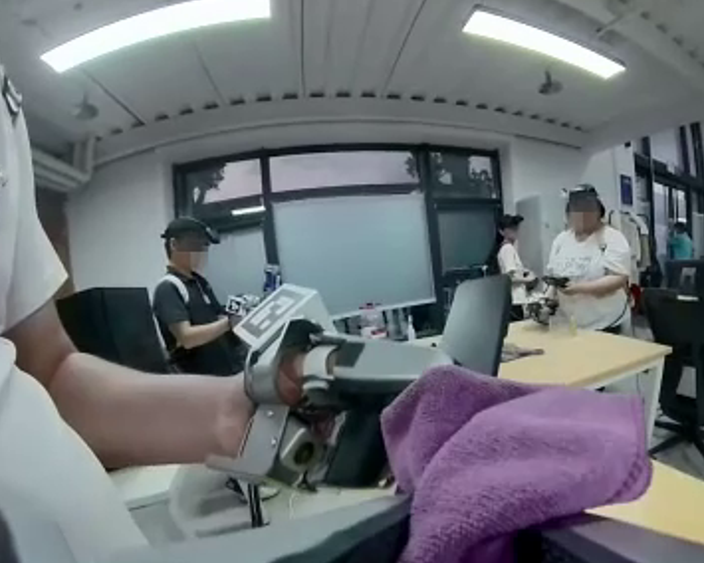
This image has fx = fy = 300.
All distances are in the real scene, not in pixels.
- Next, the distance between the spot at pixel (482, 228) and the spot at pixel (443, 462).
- 364.9 centimetres
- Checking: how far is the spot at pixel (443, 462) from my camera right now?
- 7.3 centimetres
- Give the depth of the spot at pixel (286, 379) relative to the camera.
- 21.1 centimetres
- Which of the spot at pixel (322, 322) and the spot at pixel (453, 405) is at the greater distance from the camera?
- the spot at pixel (322, 322)
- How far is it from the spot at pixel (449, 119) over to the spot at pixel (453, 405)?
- 341.4 centimetres
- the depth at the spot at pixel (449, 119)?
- 292.5 centimetres
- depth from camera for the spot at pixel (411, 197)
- 329.6 centimetres
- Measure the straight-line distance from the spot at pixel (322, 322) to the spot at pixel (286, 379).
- 6.2 centimetres
